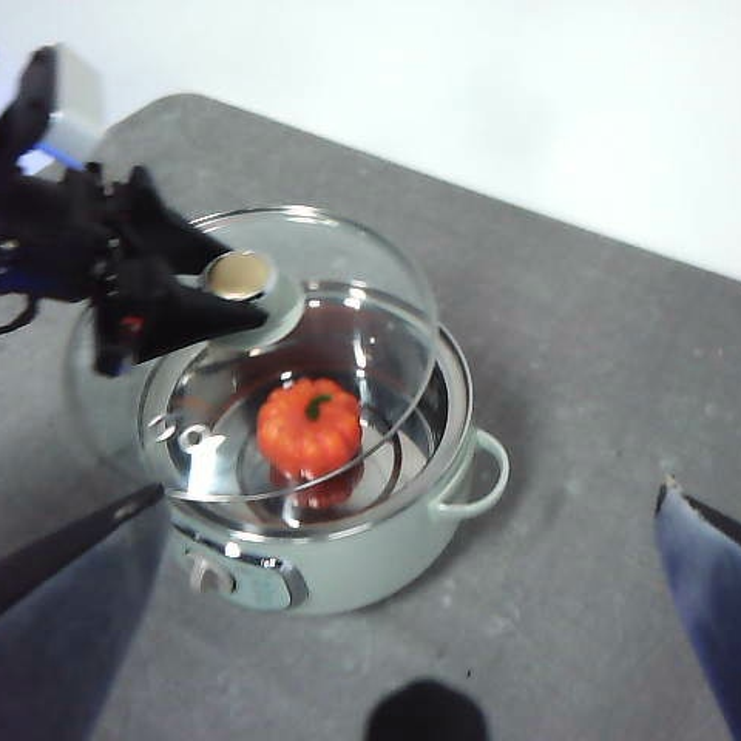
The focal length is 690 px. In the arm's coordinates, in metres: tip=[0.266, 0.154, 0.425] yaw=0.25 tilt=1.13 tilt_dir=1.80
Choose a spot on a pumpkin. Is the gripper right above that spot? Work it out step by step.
Pumpkin: pixel (307, 428)
Where the gripper would land: below the picture
Offset right in the picture ≈ -0.062 m
Offset up in the picture ≈ 0.248 m
Picture right, in the arm's axes = (cos(yaw), sin(yaw)) = (cos(0.25), sin(0.25)) = (0.969, 0.247)
Picture up, in the arm's axes = (-sin(yaw), cos(yaw)) = (-0.247, 0.969)
Move = offset right * picture right + offset up * picture up = -0.062 * (0.969, 0.247) + 0.248 * (-0.247, 0.969) = (-0.121, 0.225) m
New position = tip + move = (0.266, 0.154) + (-0.121, 0.225) = (0.145, 0.379) m
Length of the move = sqrt((-0.121)^2 + 0.225^2) = 0.255 m
Lined up (within 0.02 m)? 0.255 >= 0.02, so no
